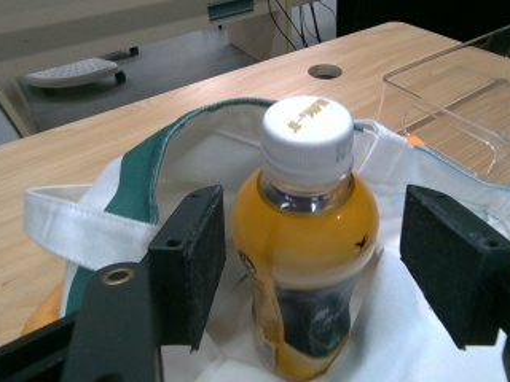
is the white cap over 1 cm wide
Write 1 for yes and 0 for no.
1
Which is the far one, the bag or the bottle?
In terms of distance to the camera, between the bag and the bottle the larger belongs to the bag.
How far would I have to move to get from the white cap seen at (x=306, y=132) to the bottle seen at (x=303, y=207) in a straight line?
The white cap seen at (x=306, y=132) and the bottle seen at (x=303, y=207) are 2.7 cm apart.
